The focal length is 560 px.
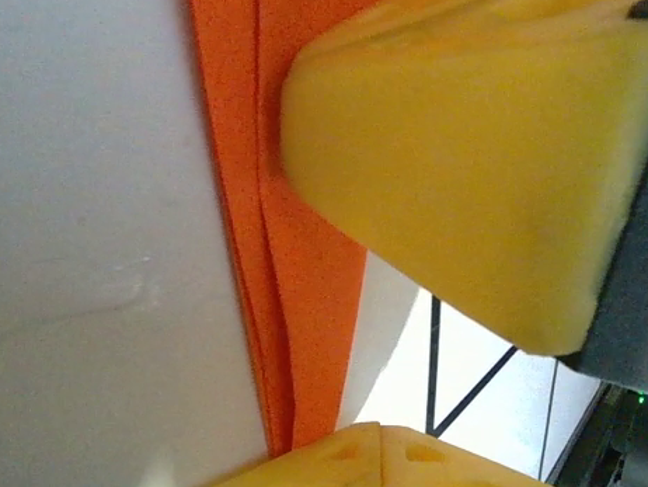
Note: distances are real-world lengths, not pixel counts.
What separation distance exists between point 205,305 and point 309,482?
0.089ft

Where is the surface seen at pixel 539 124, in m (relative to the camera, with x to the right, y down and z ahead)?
(0.018, -0.010, 0.045)

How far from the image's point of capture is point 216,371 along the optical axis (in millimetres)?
70

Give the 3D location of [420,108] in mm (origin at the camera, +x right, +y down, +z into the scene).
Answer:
(9, -13, 52)

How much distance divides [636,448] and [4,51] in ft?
1.156

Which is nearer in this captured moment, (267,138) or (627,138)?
(627,138)

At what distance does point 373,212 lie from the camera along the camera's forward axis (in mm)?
60

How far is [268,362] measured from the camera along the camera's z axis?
0.075m

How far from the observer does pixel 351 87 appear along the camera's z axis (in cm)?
5.6

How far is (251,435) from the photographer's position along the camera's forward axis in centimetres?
7.8

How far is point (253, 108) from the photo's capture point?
0.206 ft

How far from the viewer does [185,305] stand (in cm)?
6.4

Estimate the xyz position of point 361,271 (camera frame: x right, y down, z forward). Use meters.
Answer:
(0.006, 0.004, 0.085)

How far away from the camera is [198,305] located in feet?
0.214

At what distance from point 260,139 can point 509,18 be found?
0.096 ft

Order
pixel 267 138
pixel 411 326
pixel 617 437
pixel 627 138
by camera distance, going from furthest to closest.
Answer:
pixel 617 437 → pixel 411 326 → pixel 267 138 → pixel 627 138

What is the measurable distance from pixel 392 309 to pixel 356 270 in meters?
0.020

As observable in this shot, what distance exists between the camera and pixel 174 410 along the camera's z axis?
0.066 metres

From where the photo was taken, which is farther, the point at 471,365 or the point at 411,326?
the point at 471,365

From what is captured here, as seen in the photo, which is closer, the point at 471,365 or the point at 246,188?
the point at 246,188

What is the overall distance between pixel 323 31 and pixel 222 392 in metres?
0.046

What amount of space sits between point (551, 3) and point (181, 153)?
0.132 feet

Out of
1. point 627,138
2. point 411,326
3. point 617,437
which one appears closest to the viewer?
point 627,138
